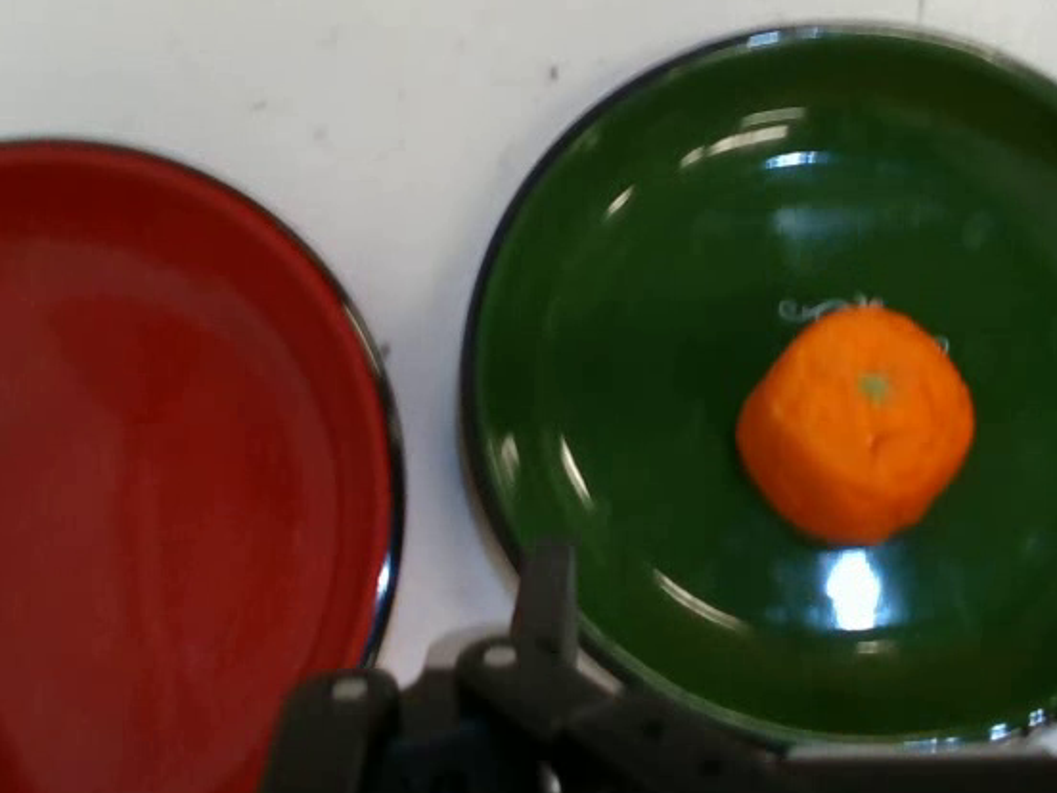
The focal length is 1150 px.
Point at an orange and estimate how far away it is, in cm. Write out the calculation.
Location: (856, 420)
Opposite edges: (785, 520), (929, 336)
Apparent size = √((929 - 785)² + (520 - 336)²) = 234 px
Actual size ≈ 6.7 cm
Distance = focal length × actual size / apparent size = 1150 × 6.7 / 234 = 32.9 cm
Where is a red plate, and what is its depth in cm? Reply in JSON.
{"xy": [171, 477], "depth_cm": 36.1}
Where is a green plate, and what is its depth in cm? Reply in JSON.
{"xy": [630, 288], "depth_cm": 37.6}
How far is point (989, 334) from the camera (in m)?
0.37
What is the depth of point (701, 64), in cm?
37.9
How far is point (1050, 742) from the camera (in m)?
0.33
